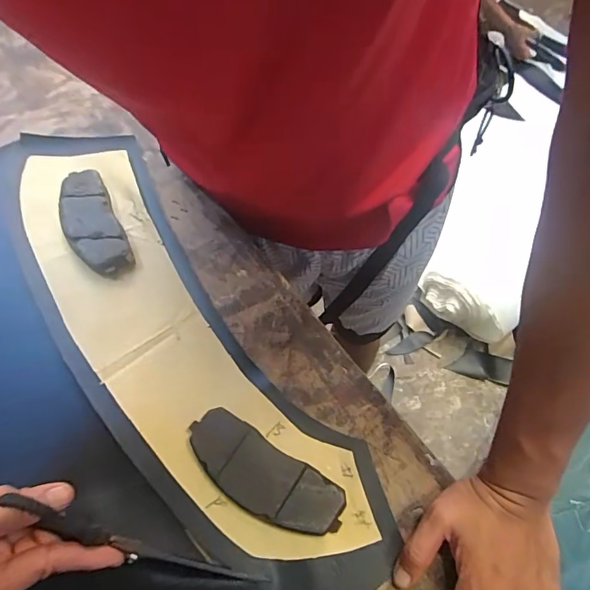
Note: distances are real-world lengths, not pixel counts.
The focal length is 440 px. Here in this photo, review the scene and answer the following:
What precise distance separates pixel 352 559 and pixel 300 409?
0.13 m

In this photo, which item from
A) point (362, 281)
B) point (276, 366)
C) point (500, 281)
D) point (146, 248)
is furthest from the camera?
point (500, 281)

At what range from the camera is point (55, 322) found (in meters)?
0.45

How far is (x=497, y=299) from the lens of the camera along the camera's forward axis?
117.1 cm

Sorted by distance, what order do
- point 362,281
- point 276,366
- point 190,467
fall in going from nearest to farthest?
point 190,467 < point 276,366 < point 362,281

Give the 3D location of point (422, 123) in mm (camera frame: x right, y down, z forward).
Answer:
(103, -135, 362)

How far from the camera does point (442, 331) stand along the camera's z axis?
136.8 cm

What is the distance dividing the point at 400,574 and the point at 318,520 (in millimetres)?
74

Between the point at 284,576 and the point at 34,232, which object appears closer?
the point at 284,576

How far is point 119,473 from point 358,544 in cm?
20.5

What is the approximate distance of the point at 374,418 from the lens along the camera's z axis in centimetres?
37.8

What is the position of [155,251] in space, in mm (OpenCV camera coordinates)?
(-145, -43, 490)

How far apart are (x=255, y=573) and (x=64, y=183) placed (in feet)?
1.48

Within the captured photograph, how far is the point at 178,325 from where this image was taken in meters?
0.44

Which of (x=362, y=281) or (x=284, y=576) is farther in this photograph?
(x=362, y=281)

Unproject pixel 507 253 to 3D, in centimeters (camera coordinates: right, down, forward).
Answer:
(56.2, -10.8, 113.3)

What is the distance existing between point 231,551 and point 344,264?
1.124ft

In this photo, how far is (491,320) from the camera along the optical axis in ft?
3.95

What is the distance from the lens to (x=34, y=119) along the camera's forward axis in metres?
0.61

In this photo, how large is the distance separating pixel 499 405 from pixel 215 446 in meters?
1.11

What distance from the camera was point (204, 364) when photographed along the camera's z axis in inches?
16.31

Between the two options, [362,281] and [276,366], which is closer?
[276,366]

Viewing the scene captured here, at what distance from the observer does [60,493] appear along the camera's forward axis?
1.019 ft
